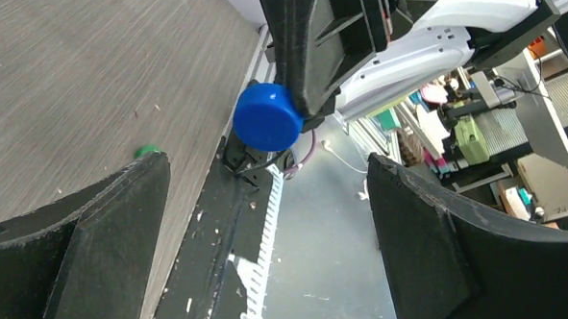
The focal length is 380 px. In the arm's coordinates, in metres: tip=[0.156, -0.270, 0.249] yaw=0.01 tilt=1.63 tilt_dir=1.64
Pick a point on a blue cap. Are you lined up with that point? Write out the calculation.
Blue cap: at (267, 117)
Going straight down, the gripper lands at: (23, 302)
Error right in the image ≈ -0.005 m (measured in the arm's xy plane; from this camera angle, the point appears right of the landing spot)
Error up in the image ≈ 0.016 m
Image right, in the arm's axes = (cos(yaw), sin(yaw)) = (cos(0.01), sin(0.01)) = (1.000, 0.010)
Image up, in the arm's axes = (-sin(yaw), cos(yaw)) = (-0.010, 1.000)
Move = error right * image right + error up * image up = -0.005 * (1.000, 0.010) + 0.016 * (-0.010, 1.000) = (-0.005, 0.016) m
Target = tip + move = (0.156, -0.270) + (-0.005, 0.016) = (0.151, -0.254) m
Distance to move = sqrt((-0.005)^2 + 0.016^2) = 0.017 m
Lined up (within 0.02 m)? 0.017 < 0.02, so yes
